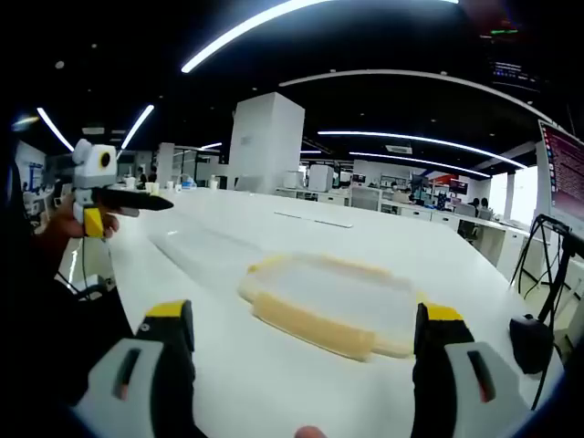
### Tell me the distance between the camera and the spot at pixel (x=379, y=250). Measure in meters. No need to be exact.
Approx. 0.4 m.

### Depth reading at the spot at pixel (x=441, y=165)? Measure in meters. No need to be exact.
Approx. 4.7 m.

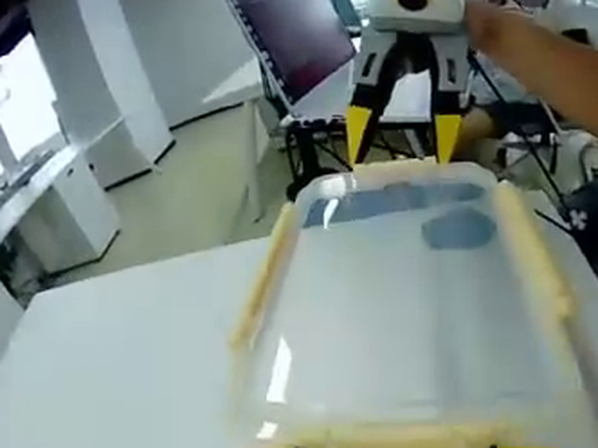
### Tell me the distance between the camera and the spot at pixel (x=350, y=60). Measure in meters. No need to be exact.
Approx. 0.8 m.

### Depth reading at the spot at pixel (x=74, y=339)? Measure in meters. No need to be exact.
Approx. 0.6 m.

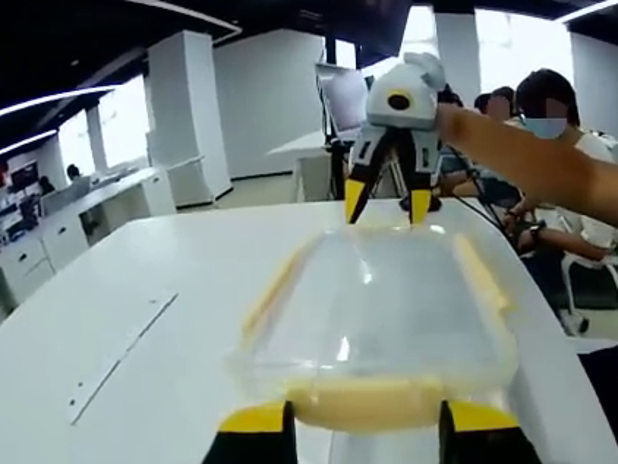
### Tell me the distance between the camera and the spot at pixel (x=145, y=183). Measure in meters. No need to be exact.
Approx. 2.6 m.

### Depth reading at the spot at pixel (x=280, y=185)? Measure in meters. No need to be exact.
Approx. 4.5 m.

